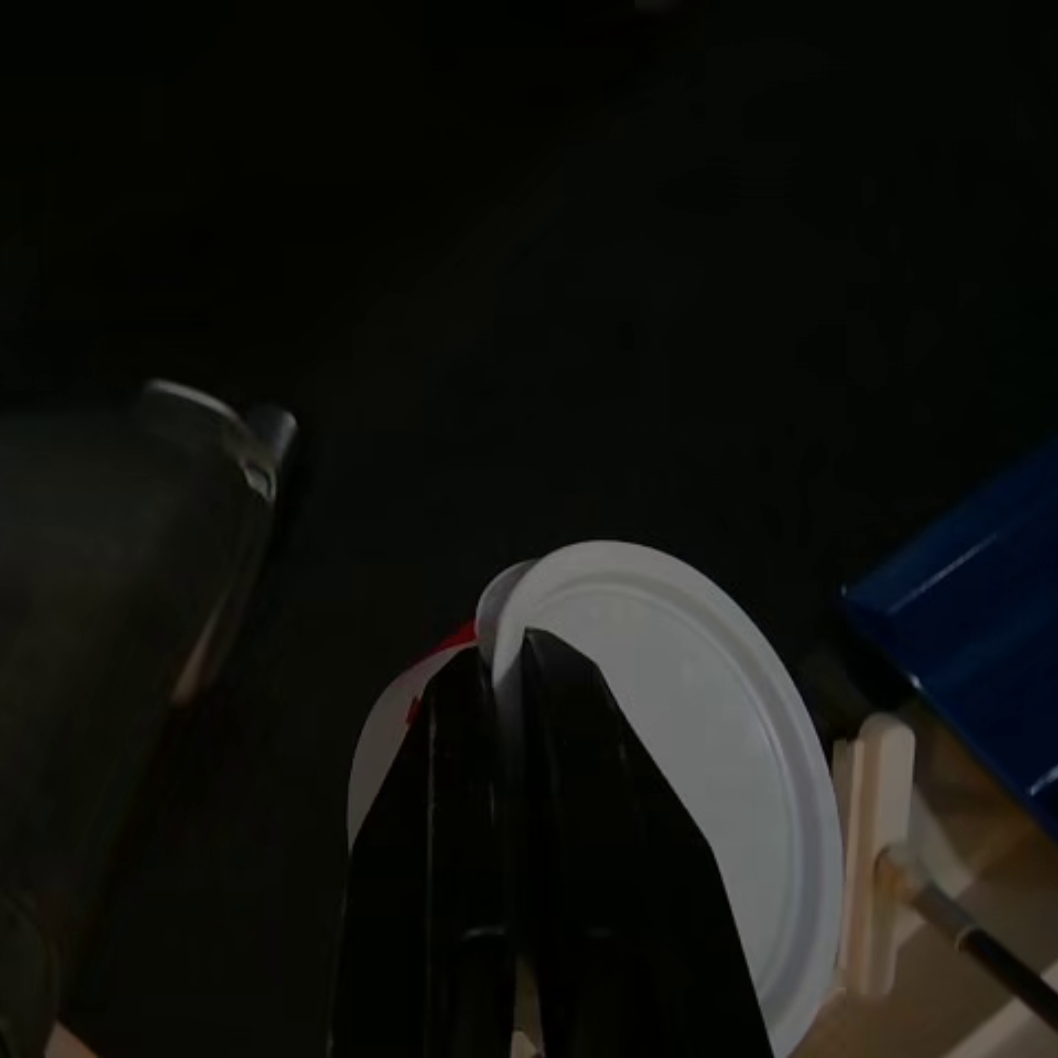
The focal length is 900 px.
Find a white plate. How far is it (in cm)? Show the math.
Position in the image: (688, 726)
Endpoints: (551, 556), (840, 939)
Span in the image = √((840 − 551)² + (939 − 556)²) = 480 px
Actual span ≈ 7.0 cm
Depth = focal length × actual span / span in the image = 900 × 7.0 / 480 = 13.1 cm
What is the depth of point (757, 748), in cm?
14.1
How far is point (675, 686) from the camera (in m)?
0.138
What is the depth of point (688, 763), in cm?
13.4
